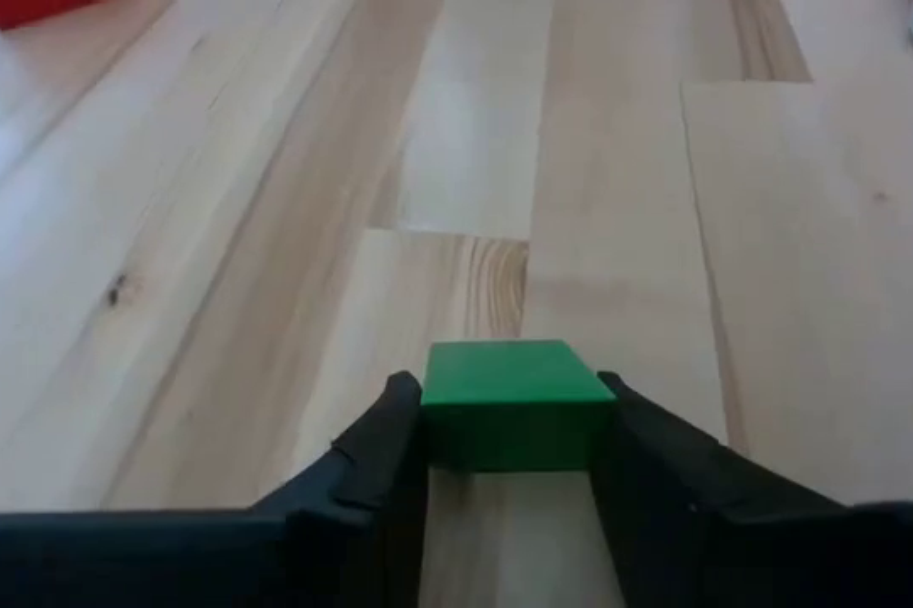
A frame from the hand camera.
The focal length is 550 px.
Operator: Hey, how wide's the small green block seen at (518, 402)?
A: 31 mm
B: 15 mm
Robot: A
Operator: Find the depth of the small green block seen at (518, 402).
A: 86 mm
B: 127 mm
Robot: A
